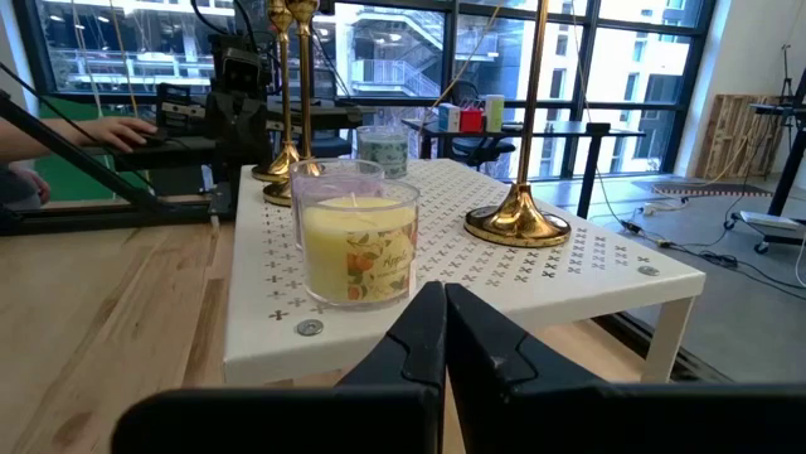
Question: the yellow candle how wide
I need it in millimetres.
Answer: Roughly 45 mm

